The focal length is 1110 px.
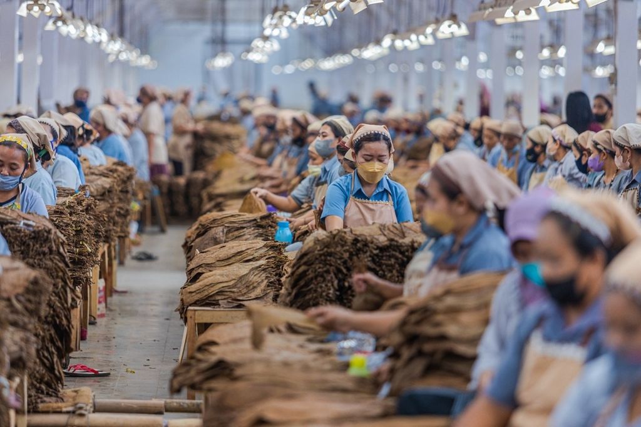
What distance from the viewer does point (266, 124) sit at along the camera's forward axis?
18547 mm

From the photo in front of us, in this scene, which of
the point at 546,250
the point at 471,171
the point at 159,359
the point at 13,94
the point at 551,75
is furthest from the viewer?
the point at 551,75

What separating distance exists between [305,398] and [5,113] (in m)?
9.21

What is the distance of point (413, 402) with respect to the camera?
13.0ft

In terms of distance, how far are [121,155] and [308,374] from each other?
9.83 meters

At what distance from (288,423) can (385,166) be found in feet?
11.1

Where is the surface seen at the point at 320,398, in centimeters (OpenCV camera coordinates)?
(0, 69, 414)

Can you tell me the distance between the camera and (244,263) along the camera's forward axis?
740 cm

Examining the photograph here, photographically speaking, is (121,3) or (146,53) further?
(146,53)

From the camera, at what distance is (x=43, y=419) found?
5723mm

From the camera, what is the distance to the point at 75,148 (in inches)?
425

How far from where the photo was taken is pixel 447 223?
4.40 meters

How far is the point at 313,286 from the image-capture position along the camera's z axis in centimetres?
588

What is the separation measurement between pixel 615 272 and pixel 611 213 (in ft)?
1.79

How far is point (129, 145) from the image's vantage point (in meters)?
16.3

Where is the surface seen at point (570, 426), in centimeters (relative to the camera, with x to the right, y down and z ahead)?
(72, 61, 321)

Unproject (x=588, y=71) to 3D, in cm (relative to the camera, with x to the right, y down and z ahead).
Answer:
(635, -336, 2642)

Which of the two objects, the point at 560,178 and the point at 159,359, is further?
the point at 560,178

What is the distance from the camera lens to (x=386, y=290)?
16.9 feet

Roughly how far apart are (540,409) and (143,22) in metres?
38.9

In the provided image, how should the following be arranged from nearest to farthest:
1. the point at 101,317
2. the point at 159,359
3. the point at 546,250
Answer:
1. the point at 546,250
2. the point at 159,359
3. the point at 101,317

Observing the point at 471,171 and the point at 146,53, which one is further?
the point at 146,53

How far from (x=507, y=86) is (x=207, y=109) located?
21212 mm
